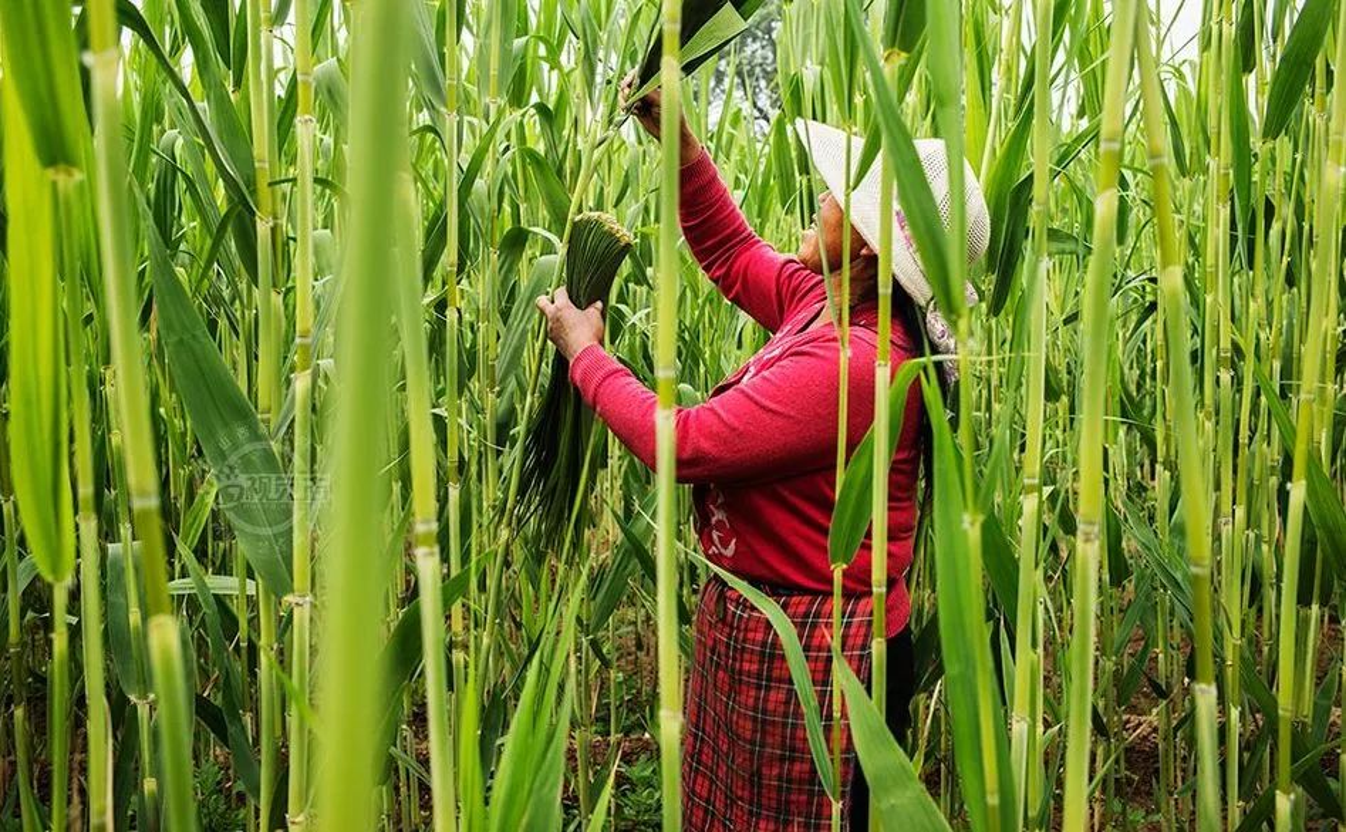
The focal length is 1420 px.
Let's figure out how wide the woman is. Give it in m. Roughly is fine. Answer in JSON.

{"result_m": 0.4}

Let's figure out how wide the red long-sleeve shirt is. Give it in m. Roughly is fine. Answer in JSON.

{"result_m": 0.4}

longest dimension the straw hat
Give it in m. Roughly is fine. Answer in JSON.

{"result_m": 0.4}

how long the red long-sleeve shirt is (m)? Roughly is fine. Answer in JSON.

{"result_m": 0.8}

